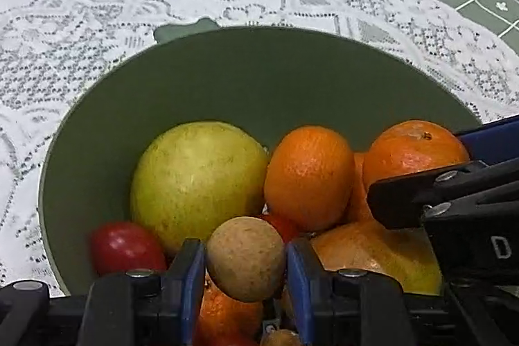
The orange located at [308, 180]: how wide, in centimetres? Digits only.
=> 3.7
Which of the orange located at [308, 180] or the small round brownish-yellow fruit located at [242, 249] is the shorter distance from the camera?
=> small round brownish-yellow fruit
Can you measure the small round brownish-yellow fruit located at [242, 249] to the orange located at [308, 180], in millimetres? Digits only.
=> 75
